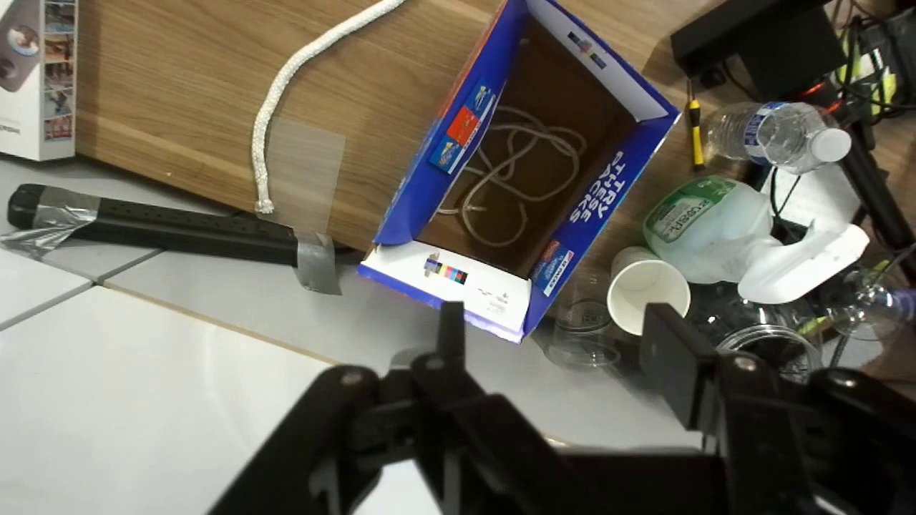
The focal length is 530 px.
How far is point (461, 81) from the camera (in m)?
0.416
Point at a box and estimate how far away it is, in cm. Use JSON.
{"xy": [545, 70], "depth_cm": 61.8}
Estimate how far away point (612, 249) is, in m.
0.689
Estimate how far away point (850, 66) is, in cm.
56.5
